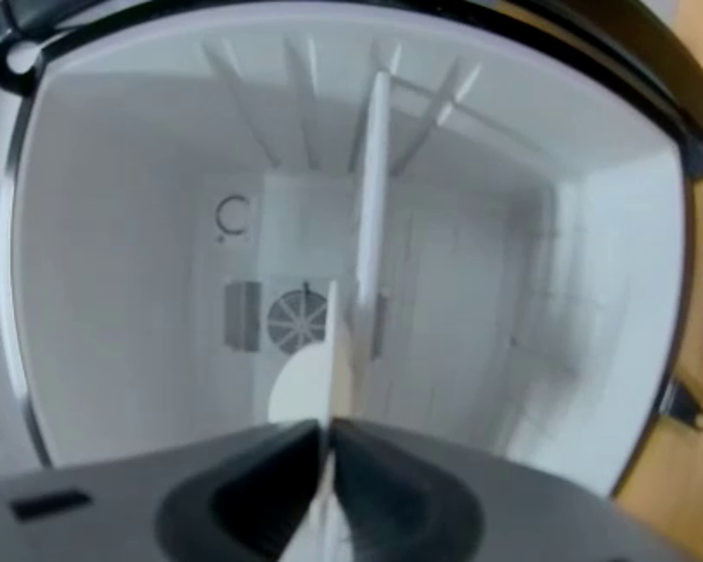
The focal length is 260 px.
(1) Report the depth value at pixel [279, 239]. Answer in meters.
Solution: Approximately 0.283 m
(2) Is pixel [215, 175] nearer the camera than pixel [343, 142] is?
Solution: No
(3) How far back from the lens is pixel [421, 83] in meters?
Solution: Approximately 0.119 m
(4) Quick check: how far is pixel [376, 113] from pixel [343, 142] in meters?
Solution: Approximately 0.086 m
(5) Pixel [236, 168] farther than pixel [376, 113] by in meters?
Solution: Approximately 0.138 m
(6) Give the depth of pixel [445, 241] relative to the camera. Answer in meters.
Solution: Approximately 0.296 m
